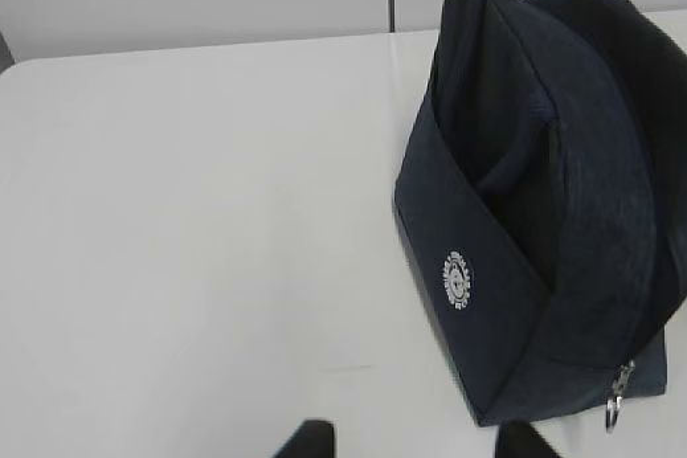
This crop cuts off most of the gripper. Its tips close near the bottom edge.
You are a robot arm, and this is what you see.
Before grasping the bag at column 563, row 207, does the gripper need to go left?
No.
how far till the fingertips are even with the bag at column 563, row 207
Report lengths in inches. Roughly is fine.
Looks like 6 in.
